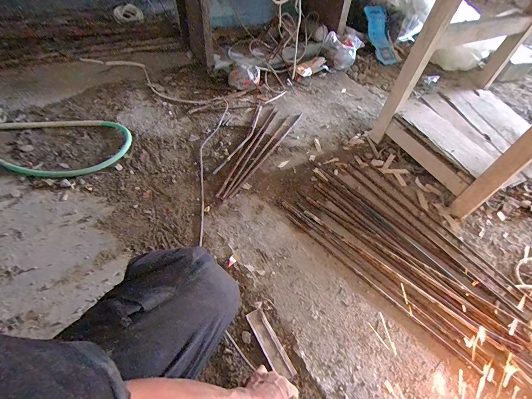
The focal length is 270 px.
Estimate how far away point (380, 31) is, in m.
1.511
